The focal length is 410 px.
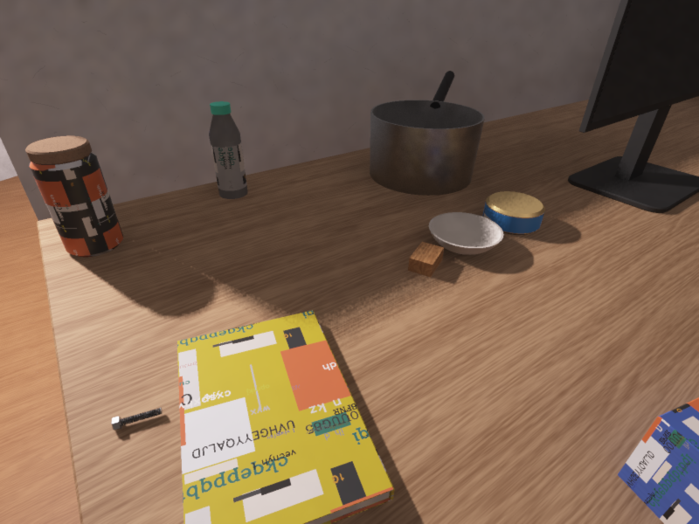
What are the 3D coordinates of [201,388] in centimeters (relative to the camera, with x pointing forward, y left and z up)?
(35.3, 12.6, -10.8)

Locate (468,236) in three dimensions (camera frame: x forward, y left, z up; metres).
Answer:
(0.596, -0.172, 0.037)

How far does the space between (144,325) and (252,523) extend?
0.832 feet

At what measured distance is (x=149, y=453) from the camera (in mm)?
319

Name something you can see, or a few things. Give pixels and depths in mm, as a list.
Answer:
- book (273,429): 322 mm
- bottle (227,152): 653 mm
- pot (425,148): 673 mm
- jar (75,195): 495 mm

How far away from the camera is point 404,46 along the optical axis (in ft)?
3.346

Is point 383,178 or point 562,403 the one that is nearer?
point 562,403

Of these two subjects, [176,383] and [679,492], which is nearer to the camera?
[679,492]

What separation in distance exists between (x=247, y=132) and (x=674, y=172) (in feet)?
2.823

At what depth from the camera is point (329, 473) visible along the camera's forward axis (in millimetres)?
293

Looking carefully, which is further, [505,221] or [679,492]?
[505,221]

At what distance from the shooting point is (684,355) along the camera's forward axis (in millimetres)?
413

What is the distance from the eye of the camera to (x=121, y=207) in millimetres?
666

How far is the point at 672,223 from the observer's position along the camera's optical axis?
2.122 feet

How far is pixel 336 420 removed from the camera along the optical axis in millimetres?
329

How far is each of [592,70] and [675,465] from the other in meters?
1.686

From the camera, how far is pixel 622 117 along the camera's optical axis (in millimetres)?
599

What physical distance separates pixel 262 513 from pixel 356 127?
3.065 feet
